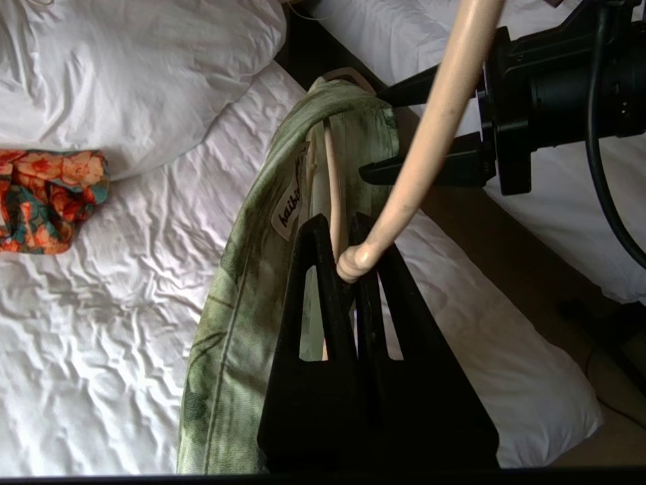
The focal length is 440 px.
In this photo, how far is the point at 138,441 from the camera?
0.748m

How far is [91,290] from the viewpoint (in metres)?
0.896

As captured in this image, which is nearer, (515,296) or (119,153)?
(119,153)

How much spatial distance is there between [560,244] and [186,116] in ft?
3.811

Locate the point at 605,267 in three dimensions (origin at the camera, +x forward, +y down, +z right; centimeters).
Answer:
(128.3, 7.1, 81.0)

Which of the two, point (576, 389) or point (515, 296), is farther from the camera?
point (515, 296)

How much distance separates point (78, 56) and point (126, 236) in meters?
0.394

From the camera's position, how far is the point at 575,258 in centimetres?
136.6

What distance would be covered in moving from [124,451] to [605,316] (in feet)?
5.286

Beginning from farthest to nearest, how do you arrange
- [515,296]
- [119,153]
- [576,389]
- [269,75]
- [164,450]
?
[515,296]
[269,75]
[119,153]
[576,389]
[164,450]

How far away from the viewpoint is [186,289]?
2.982 feet

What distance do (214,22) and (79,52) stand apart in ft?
1.146

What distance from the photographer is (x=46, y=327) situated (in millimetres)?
840

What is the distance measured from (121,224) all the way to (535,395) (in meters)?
0.946

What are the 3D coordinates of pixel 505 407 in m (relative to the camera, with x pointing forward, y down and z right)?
(0.827, 0.310, 0.342)

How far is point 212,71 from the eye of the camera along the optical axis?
107.9 centimetres

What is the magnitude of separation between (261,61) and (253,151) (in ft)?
0.953

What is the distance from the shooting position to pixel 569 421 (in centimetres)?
84.4

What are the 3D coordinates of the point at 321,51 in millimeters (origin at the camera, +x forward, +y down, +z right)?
(1989, -864, -11)

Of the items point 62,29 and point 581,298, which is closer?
point 62,29

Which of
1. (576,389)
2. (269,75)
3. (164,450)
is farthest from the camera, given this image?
(269,75)

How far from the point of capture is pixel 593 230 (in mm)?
1251

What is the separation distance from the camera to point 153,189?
3.426ft
